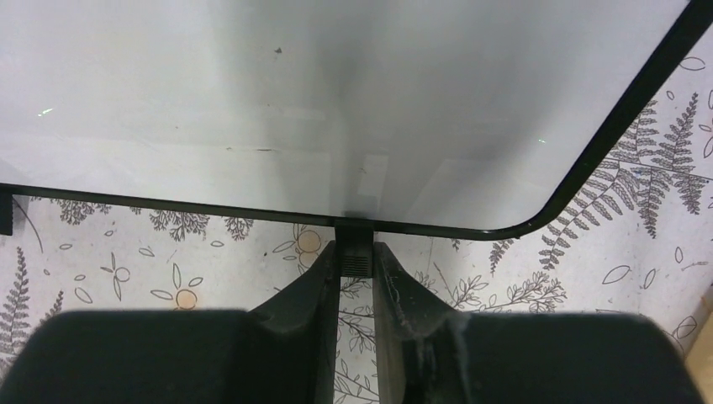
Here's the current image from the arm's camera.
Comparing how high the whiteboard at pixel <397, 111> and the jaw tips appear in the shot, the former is higher.
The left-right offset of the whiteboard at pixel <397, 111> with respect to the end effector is 1.0cm to the right.
